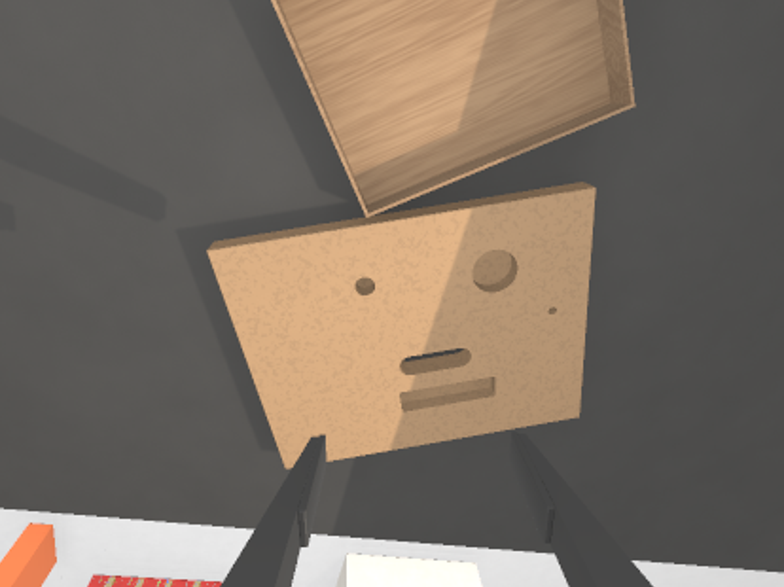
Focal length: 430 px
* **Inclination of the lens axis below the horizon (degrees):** 64
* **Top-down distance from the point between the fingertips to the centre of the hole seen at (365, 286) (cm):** 3
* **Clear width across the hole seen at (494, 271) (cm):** 3
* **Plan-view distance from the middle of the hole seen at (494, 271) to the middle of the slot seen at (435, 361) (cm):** 7
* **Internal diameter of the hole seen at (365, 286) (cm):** 1
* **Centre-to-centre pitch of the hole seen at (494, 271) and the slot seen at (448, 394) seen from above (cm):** 9
